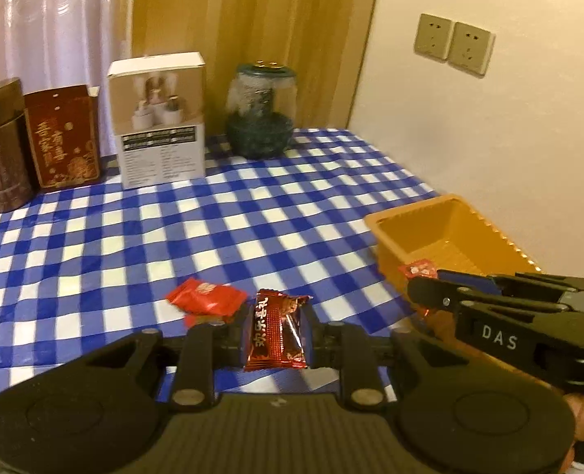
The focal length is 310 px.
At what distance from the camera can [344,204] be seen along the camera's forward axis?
469 mm

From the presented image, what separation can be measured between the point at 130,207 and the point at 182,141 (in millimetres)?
123

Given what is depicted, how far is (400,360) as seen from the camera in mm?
81

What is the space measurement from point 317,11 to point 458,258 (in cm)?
54.0

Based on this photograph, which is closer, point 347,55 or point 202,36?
point 202,36

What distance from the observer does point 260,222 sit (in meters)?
0.406

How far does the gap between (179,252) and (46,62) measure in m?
1.266

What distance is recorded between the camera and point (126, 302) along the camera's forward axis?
0.276 m

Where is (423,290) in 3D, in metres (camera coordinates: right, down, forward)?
(0.088, 0.036, 0.188)

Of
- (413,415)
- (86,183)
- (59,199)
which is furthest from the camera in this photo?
(86,183)

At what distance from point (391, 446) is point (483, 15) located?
2.014 ft

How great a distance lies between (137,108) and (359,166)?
0.414m

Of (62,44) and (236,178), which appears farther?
(62,44)

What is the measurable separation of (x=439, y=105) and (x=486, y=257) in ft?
1.012

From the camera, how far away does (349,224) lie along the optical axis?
43.2 centimetres

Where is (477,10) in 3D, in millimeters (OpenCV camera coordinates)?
(337, -400, 352)

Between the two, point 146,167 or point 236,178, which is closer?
point 146,167

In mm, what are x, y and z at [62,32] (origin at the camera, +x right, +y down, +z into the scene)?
(-922, -843, 760)

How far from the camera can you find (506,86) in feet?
1.214

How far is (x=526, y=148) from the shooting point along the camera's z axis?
1.232 feet

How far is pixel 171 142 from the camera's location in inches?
15.98

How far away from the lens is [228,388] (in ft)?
0.761

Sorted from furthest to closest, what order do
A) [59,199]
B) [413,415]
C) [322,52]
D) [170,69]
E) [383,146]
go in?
1. [383,146]
2. [322,52]
3. [59,199]
4. [170,69]
5. [413,415]
